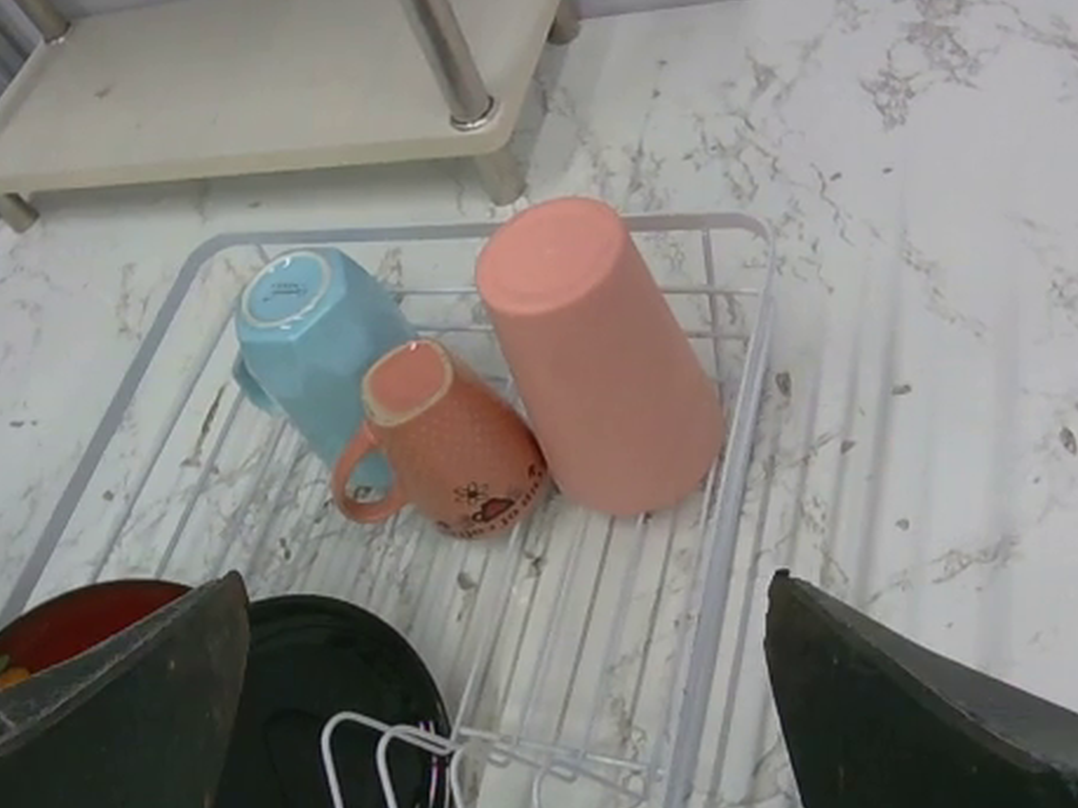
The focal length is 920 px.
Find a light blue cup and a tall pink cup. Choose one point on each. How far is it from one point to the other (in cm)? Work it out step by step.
Light blue cup: at (313, 344), depth ≈ 40.8 cm
Tall pink cup: at (595, 355), depth ≈ 34.8 cm
Gap in the image plane ≈ 12.1 cm
Depth gap = 40.8 - 34.8 = 6.0 cm
Distance = √(gap in the image plane² + depth gap²) = √(12.1² + 6.0²) = 13.5 cm
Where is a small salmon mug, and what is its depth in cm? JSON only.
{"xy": [449, 445], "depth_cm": 39.1}
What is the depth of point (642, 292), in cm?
34.7
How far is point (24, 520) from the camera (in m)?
0.60
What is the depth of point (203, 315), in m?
0.64
